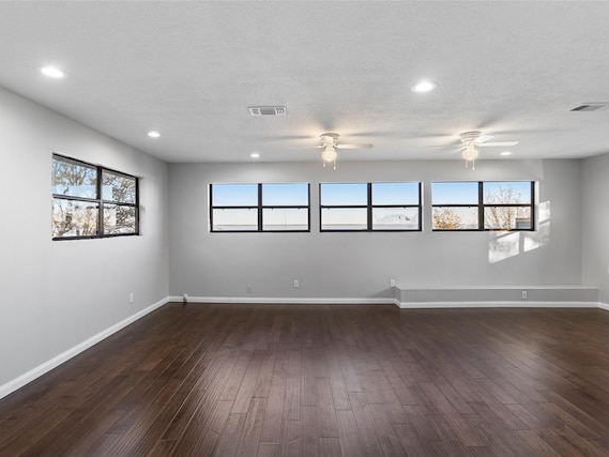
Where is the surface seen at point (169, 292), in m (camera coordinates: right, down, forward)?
(-2.47, 1.18, 6.51)

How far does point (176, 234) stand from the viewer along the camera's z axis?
6.47 m

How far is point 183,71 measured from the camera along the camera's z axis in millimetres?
2602

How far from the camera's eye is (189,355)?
3.81 metres

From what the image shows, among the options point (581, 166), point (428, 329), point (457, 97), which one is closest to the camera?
point (457, 97)

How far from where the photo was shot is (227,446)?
2.21 m

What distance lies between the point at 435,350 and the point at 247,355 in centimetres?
205

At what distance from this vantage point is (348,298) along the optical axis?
6.41 meters

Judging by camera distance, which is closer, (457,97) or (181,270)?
(457,97)

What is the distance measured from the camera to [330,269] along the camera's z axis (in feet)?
21.1

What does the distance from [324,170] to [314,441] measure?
4801 millimetres

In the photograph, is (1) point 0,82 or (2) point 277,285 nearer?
(1) point 0,82

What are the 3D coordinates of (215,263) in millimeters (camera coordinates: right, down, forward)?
(-1607, 638, 6438)

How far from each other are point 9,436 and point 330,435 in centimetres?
211

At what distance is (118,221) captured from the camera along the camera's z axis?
4988 mm

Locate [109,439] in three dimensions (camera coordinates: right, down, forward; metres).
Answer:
(-1.26, 1.36, 2.29)

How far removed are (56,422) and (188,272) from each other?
159 inches

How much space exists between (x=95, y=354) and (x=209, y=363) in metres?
1.31

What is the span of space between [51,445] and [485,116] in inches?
179

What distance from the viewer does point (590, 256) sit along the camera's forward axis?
6236 mm

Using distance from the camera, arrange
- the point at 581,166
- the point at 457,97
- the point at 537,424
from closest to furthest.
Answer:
the point at 537,424 < the point at 457,97 < the point at 581,166

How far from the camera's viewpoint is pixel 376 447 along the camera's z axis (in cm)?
222

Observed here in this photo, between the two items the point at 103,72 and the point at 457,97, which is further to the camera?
the point at 457,97
